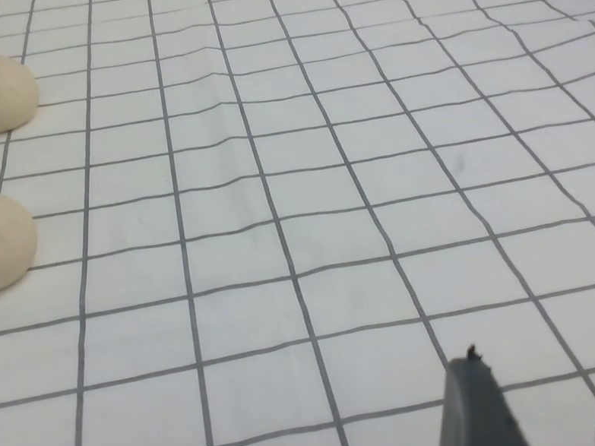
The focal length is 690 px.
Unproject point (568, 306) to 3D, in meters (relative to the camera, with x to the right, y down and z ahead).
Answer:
(0.112, 0.035, 0.291)

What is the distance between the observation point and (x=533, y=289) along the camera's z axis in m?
0.299

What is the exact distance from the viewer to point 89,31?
1.734 feet

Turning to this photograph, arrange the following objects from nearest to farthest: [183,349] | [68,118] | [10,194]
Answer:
[183,349], [10,194], [68,118]

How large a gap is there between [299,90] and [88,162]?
5.46 inches

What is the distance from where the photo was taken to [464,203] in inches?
13.62

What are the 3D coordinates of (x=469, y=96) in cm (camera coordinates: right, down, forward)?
(10.3, -7.6, 41.9)

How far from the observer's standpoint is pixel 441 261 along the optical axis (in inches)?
12.44

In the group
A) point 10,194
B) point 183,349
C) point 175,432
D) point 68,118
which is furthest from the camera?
point 68,118

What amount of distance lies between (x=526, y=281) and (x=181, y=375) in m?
0.153

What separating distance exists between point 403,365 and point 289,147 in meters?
0.162

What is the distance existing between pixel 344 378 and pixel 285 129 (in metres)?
0.181

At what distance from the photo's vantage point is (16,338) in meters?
0.297

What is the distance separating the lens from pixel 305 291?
30.7 centimetres

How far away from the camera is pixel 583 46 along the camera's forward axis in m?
0.451

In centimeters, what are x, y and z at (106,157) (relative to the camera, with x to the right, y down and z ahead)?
(-11.1, -3.8, 39.8)

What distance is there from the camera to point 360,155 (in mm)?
383

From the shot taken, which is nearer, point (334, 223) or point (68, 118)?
point (334, 223)

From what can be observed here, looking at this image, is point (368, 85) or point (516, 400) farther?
point (368, 85)

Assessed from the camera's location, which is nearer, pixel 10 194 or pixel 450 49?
pixel 10 194

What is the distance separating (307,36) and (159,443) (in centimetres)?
32.7

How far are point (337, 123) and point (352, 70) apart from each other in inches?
2.45

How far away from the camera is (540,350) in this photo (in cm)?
27.5
